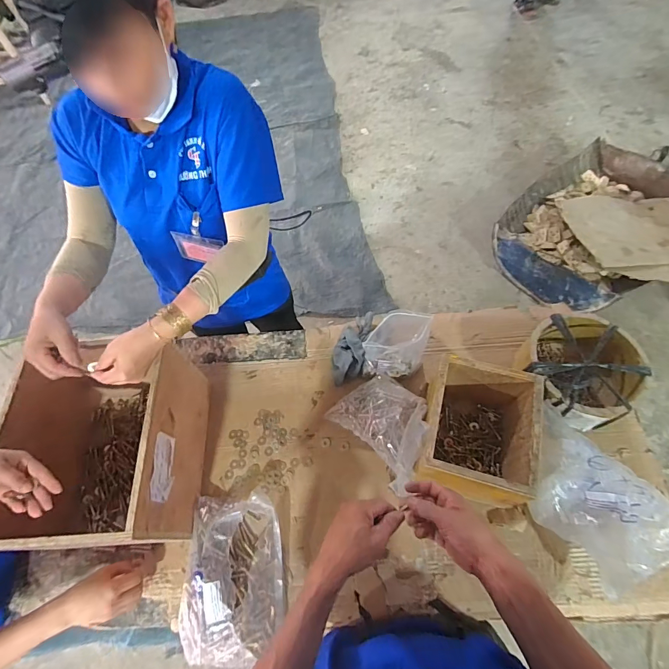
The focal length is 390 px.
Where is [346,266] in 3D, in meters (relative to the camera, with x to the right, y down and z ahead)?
(0.058, -0.331, 1.883)

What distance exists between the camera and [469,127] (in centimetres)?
227.8

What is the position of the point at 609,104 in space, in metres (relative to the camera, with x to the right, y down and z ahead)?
(1.526, -1.274, 2.140)

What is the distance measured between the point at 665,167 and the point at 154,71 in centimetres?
209.3

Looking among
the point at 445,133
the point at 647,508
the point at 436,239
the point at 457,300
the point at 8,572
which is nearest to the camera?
the point at 647,508

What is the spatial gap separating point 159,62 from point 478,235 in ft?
5.826

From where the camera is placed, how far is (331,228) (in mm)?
2016

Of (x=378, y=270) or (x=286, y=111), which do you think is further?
(x=286, y=111)

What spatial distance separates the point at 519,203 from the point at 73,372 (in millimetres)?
1855

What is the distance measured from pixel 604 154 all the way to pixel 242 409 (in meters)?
2.090

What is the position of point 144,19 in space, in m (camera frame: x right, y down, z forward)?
(-0.244, -0.403, 0.495)

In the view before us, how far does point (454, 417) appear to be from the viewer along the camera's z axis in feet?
2.613

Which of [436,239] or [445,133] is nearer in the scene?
[436,239]

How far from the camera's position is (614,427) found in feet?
2.654

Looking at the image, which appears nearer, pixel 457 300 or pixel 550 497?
pixel 550 497

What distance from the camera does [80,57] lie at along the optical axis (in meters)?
0.460

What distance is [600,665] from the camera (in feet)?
1.378

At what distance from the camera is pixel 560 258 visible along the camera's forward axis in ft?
5.639

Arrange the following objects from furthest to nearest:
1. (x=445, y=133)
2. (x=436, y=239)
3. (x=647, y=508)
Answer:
1. (x=445, y=133)
2. (x=436, y=239)
3. (x=647, y=508)

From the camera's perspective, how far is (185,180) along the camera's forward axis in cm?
67.3

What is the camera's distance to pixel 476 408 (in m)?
0.802

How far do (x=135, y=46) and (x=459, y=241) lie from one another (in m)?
1.590

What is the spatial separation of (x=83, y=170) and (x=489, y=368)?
2.631 ft
